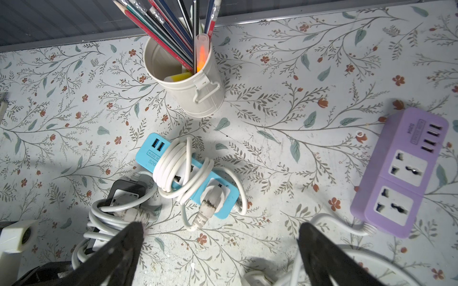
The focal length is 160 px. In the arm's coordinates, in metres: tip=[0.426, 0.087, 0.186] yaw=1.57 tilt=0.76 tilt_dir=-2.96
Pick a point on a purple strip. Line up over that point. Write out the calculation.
Purple strip: pixel (396, 173)
Spot straight below the gripper: (240, 205)
Offset right in the image ≈ 0.203 m
Offset up in the image ≈ 0.044 m
Image right, in the arm's axes = (cos(yaw), sin(yaw)) = (cos(1.57), sin(1.57)) = (0.001, 1.000)
Image up, in the arm's axes = (-sin(yaw), cos(yaw)) = (-1.000, 0.001)
Move = offset right * image right + offset up * image up = 0.203 * (0.001, 1.000) + 0.044 * (-1.000, 0.001) = (-0.044, 0.203) m
New position = tip + move = (0.426, 0.087) + (-0.044, 0.203) = (0.382, 0.290) m
Length of the move = sqrt((-0.044)^2 + 0.203^2) = 0.208 m
Lined up before the move (within 0.02 m)? 0.208 >= 0.02, so no
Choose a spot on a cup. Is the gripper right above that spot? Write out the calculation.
Cup: pixel (193, 92)
Spot straight below the gripper: (240, 205)
Offset right in the image ≈ -0.054 m
Offset up in the image ≈ 0.140 m
Image right, in the arm's axes = (cos(yaw), sin(yaw)) = (cos(1.57), sin(1.57)) = (0.001, 1.000)
Image up, in the arm's axes = (-sin(yaw), cos(yaw)) = (-1.000, 0.001)
Move = offset right * image right + offset up * image up = -0.054 * (0.001, 1.000) + 0.140 * (-1.000, 0.001) = (-0.140, -0.054) m
New position = tip + move = (0.426, 0.087) + (-0.140, -0.054) = (0.286, 0.033) m
Length of the move = sqrt((-0.140)^2 + (-0.054)^2) = 0.150 m
Lined up (within 0.02 m)? 0.150 >= 0.02, so no
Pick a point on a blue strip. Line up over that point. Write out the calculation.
Blue strip: pixel (149, 158)
Spot straight below the gripper: (240, 205)
Offset right in the image ≈ -0.128 m
Offset up in the image ≈ 0.063 m
Image right, in the arm's axes = (cos(yaw), sin(yaw)) = (cos(1.57), sin(1.57)) = (0.001, 1.000)
Image up, in the arm's axes = (-sin(yaw), cos(yaw)) = (-1.000, 0.001)
Move = offset right * image right + offset up * image up = -0.128 * (0.001, 1.000) + 0.063 * (-1.000, 0.001) = (-0.063, -0.128) m
New position = tip + move = (0.426, 0.087) + (-0.063, -0.128) = (0.363, -0.041) m
Length of the move = sqrt((-0.063)^2 + (-0.128)^2) = 0.143 m
Lined up before the move (within 0.02 m)? 0.143 >= 0.02, so no
